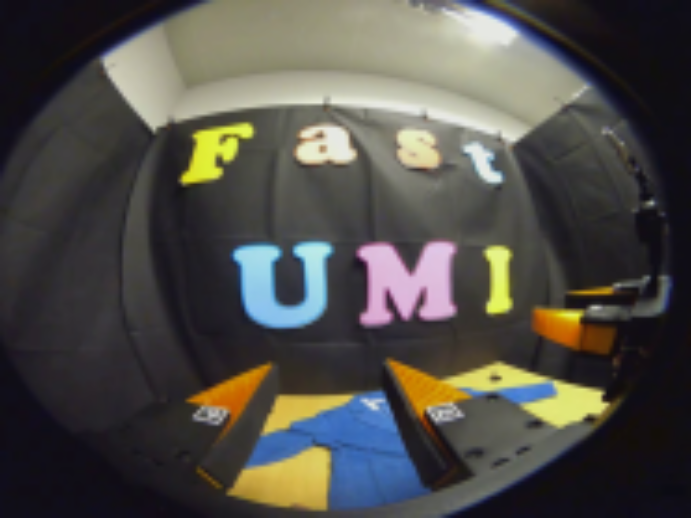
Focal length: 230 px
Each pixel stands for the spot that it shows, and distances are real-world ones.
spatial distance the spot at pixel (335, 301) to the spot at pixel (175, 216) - 73.5 centimetres.
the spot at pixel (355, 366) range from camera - 73.5 centimetres.
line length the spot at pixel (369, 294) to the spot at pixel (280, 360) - 41.1 centimetres.
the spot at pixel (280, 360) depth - 71.7 centimetres.
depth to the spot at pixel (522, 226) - 80.6 centimetres.
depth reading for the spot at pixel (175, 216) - 71.8 centimetres.
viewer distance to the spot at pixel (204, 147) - 74.9 centimetres.
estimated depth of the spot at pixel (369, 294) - 74.5 centimetres.
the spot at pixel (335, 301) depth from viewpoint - 74.3 centimetres.
